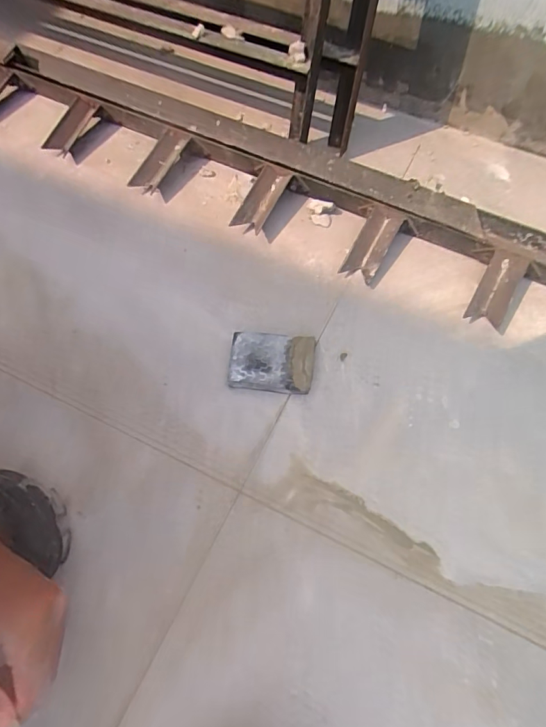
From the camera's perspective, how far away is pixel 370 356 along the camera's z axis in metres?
0.491

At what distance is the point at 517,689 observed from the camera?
1.181 ft

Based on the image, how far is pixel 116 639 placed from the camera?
37.4 cm

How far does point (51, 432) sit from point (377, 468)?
0.318 m

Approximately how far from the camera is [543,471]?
44.1 cm

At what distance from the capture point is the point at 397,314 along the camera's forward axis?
52.3cm

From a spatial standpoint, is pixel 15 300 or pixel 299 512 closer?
pixel 299 512

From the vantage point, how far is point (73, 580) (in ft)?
1.287

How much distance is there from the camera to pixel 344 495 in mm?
428

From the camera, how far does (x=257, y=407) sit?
468mm

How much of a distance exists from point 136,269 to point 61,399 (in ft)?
0.576

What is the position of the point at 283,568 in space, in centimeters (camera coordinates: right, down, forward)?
(0.9, 17.8, 40.0)

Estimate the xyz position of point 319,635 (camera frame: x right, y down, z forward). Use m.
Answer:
(0.038, 0.222, 0.375)

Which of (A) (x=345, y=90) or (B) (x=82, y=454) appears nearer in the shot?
(B) (x=82, y=454)

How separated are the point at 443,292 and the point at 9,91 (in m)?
0.686

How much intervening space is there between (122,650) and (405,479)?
0.926 feet

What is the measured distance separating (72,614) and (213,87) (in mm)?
739

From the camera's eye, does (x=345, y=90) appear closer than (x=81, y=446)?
No

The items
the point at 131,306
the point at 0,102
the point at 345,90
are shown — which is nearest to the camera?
the point at 131,306

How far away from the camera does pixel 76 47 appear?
745 mm

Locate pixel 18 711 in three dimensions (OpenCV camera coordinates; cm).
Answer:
(-15.9, 21.9, 28.9)

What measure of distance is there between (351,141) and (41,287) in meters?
0.498

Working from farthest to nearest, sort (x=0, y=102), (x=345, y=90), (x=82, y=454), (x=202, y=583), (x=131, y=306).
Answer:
(x=0, y=102) > (x=345, y=90) > (x=131, y=306) > (x=82, y=454) > (x=202, y=583)
